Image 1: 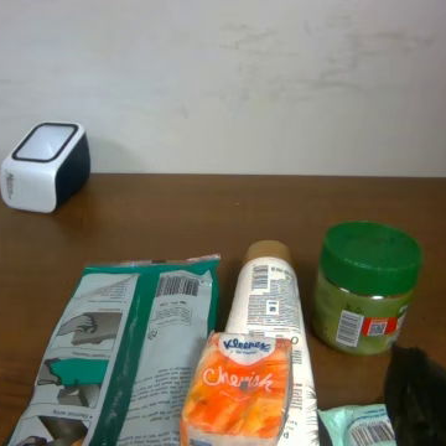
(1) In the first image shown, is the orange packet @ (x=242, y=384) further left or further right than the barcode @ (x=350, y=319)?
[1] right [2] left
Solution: 2
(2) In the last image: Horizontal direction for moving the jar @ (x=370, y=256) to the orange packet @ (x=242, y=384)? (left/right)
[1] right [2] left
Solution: 2
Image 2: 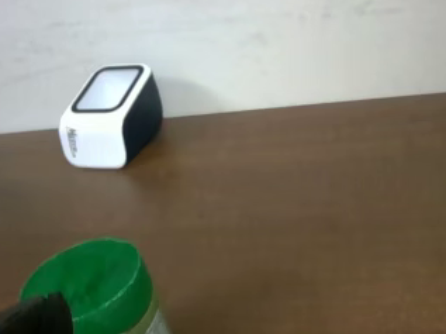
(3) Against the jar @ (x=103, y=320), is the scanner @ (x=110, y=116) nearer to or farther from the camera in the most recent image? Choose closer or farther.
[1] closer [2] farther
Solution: 2
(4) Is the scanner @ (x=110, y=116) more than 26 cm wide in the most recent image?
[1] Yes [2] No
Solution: 2
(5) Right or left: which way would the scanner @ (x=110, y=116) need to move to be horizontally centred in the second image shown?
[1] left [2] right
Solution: 2
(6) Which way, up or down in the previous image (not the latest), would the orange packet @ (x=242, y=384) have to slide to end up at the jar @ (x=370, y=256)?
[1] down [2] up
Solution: 2
